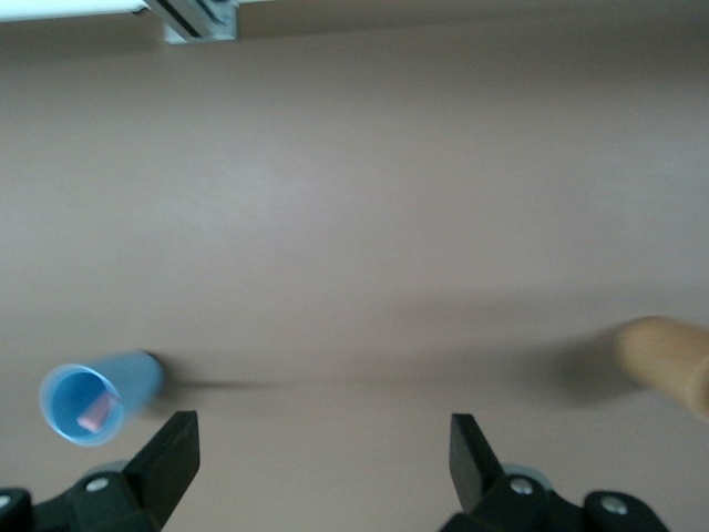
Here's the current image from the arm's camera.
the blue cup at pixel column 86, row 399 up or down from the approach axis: down
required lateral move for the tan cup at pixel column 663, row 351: right
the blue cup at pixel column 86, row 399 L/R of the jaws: left
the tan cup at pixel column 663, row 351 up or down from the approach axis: down
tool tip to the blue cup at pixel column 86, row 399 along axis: 29.7 centimeters
